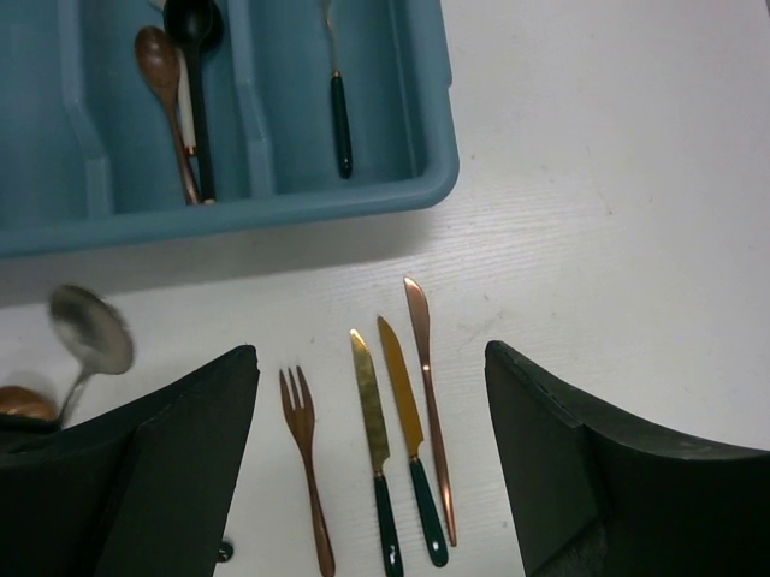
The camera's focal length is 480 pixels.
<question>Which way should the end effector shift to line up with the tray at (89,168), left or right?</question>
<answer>left</answer>
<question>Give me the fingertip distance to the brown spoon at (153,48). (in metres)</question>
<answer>0.360</answer>
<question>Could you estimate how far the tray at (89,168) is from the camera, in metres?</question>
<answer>0.342</answer>
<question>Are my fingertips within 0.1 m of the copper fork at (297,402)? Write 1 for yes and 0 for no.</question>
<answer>0</answer>
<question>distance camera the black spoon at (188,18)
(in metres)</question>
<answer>0.375</answer>
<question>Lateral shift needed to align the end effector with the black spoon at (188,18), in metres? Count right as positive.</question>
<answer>-0.152</answer>
